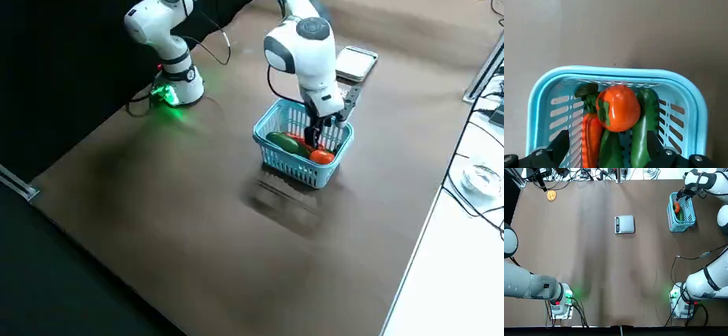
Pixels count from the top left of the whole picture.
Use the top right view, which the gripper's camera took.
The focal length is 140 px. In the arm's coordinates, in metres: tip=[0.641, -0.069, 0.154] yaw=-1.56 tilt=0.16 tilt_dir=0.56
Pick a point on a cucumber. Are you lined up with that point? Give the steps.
Cucumber: at (642, 132)
Going straight down, the gripper lands at: (614, 118)
Gap right in the picture ≈ 0.049 m
Gap up in the picture ≈ -0.036 m
Picture right, in the arm's axes = (cos(yaw), sin(yaw)) = (cos(-1.56), sin(-1.56)) = (0.011, -1.000)
Picture up, in the arm's axes = (-sin(yaw), cos(yaw)) = (1.000, 0.011)
Move = gap right × picture right + gap up × picture up = 0.049 × (0.011, -1.000) + (-0.036) × (1.000, 0.011) = (-0.035, -0.049) m
New position = tip + move = (0.641, -0.069) + (-0.035, -0.049) = (0.606, -0.118) m
Distance to move = √((-0.035)² + (-0.049)²) = 0.060 m
Lined up (within 0.02 m)? 0.060 ≥ 0.02, so no
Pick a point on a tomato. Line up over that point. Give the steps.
Tomato: at (617, 108)
Going straight down, the gripper lands at: (614, 118)
Gap right in the picture ≈ 0.005 m
Gap up in the picture ≈ 0.016 m
Picture right, in the arm's axes = (cos(yaw), sin(yaw)) = (cos(-1.56), sin(-1.56)) = (0.011, -1.000)
Picture up, in the arm's axes = (-sin(yaw), cos(yaw)) = (1.000, 0.011)
Move = gap right × picture right + gap up × picture up = 0.005 × (0.011, -1.000) + 0.016 × (1.000, 0.011) = (0.016, -0.005) m
New position = tip + move = (0.641, -0.069) + (0.016, -0.005) = (0.657, -0.074) m
Distance to move = √(0.016² + (-0.005)²) = 0.017 m
Lined up before the move (within 0.02 m)? 0.017 < 0.02, so yes
